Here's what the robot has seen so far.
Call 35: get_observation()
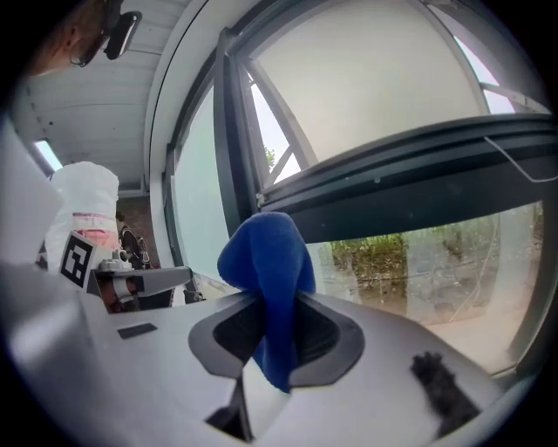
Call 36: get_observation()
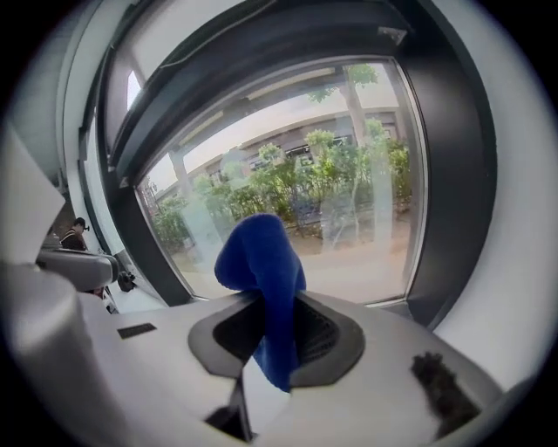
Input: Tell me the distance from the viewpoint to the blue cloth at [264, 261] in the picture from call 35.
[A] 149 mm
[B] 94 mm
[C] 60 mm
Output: [B] 94 mm
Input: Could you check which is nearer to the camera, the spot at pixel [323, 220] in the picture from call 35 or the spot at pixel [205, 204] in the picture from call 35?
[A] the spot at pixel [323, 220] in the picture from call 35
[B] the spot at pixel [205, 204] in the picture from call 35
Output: [A] the spot at pixel [323, 220] in the picture from call 35
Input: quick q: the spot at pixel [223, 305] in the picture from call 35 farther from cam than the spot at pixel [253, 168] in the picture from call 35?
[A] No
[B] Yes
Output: [A] No
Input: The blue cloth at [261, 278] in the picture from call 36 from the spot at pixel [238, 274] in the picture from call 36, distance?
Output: 23 mm
